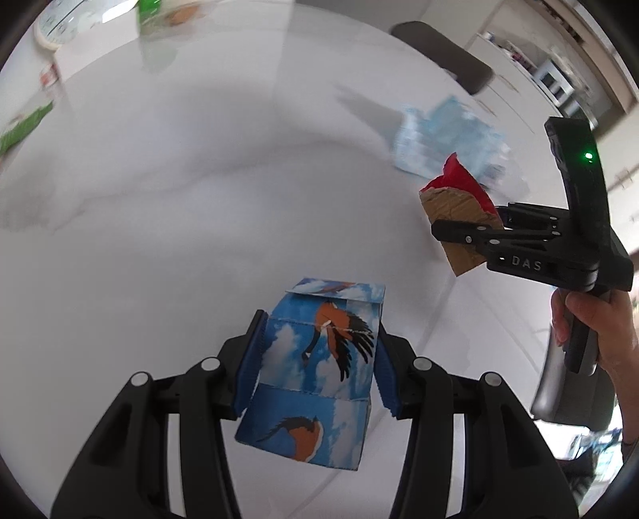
How far is the spot at (355, 69) from me, looking through this camera, in inches?

Estimated at 11.8 inches.

Which of the spot at (242, 160) or the spot at (268, 365) is the shorter distance from the camera?

It's the spot at (268, 365).

Estimate depth: the white table at (180, 180). (in inches)

Close to 6.6 inches.

Distance, the spot at (378, 244) to the spot at (354, 416), in inches?

Close to 5.5 inches.

Tell me the distance between the spot at (126, 121) and the white table at (180, 180). (in inches)

It comes to 5.0 inches.

